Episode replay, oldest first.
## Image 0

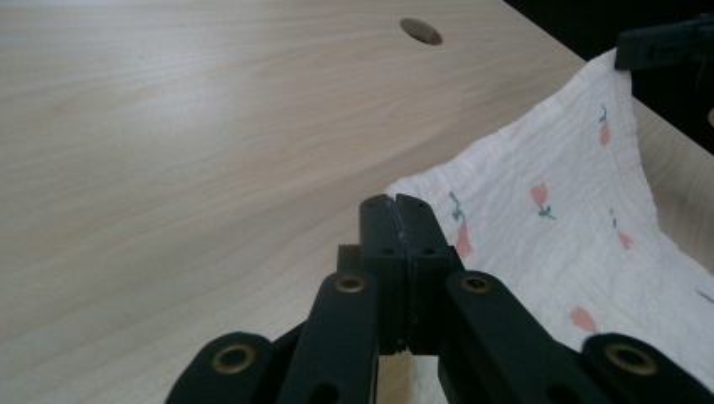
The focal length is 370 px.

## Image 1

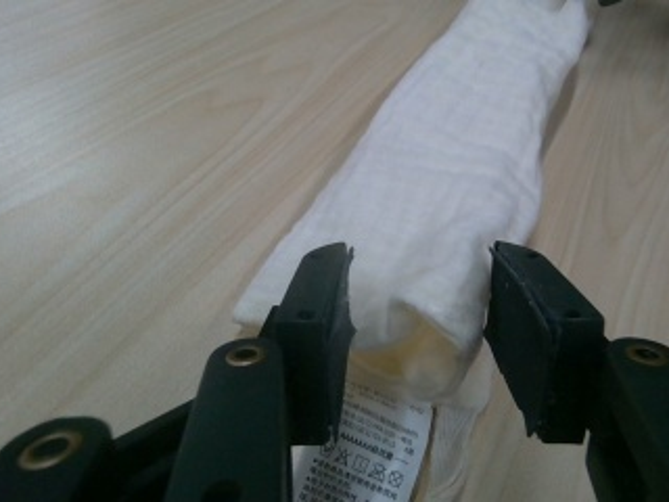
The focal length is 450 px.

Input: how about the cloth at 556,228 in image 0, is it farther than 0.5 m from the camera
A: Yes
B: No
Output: B
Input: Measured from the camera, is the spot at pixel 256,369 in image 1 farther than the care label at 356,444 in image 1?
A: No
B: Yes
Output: A
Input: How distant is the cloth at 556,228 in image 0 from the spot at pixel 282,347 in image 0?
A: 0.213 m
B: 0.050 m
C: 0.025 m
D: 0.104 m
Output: A
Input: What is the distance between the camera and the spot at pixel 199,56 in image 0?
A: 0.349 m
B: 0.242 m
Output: B
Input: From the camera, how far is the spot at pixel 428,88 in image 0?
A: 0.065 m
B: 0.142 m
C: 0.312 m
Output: C
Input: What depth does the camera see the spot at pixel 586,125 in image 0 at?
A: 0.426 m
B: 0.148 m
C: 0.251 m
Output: C
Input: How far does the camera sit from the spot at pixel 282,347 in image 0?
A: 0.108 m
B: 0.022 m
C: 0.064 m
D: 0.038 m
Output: C
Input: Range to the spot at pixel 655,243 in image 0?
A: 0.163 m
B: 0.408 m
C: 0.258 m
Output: C
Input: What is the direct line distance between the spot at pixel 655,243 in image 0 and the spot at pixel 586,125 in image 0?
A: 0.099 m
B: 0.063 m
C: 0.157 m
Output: A
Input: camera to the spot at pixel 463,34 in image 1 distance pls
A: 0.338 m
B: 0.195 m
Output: B
